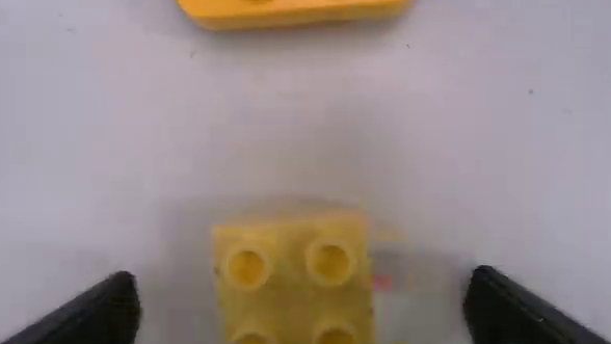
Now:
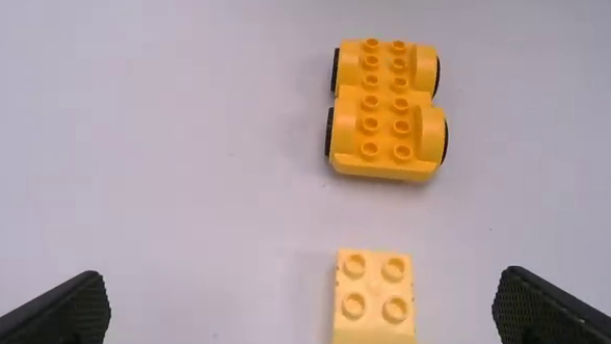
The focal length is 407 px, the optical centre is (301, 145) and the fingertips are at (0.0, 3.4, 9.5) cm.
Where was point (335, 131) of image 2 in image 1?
out of view
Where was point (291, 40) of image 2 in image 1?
out of view
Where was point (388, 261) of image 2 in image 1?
[311, 256]
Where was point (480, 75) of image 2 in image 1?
out of view
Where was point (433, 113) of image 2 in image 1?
out of view
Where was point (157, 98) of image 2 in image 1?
out of view
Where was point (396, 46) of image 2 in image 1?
out of view
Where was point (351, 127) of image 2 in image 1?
out of view
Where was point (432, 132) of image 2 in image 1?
out of view
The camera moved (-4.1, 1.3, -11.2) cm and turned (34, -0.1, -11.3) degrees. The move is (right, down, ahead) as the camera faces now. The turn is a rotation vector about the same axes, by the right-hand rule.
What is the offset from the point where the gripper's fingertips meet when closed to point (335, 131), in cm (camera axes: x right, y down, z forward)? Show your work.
Match in image 1: out of view, so can't triangulate
Depth by eye ~ 19.9 cm
Right of the camera = (x - centre x) * depth / focal length = (335 - 301) * 19.9 / 407 = 1.7 cm
Down from the camera = (y - centre y) * depth / focal length = (131 - 145) * 19.9 / 407 = -0.7 cm
Offset = (right, down, depth) - fingertips = (1.7, -0.7, 19.9) - (0.0, 3.4, 9.5) = (1.7, -4.1, 10.4) cm
Between the fingers? no
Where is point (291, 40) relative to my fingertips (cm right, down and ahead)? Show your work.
Match in image 1: out of view, so can't triangulate
Depth by eye ~ 28.4 cm
Right of the camera = (x - centre x) * depth / focal length = (291 - 301) * 28.4 / 407 = -0.7 cm
Down from the camera = (y - centre y) * depth / focal length = (40 - 145) * 28.4 / 407 = -7.3 cm
Offset = (right, down, depth) - fingertips = (-0.7, -7.3, 28.4) - (0.0, 3.4, 9.5) = (-0.7, -10.7, 18.9) cm
Between the fingers? no
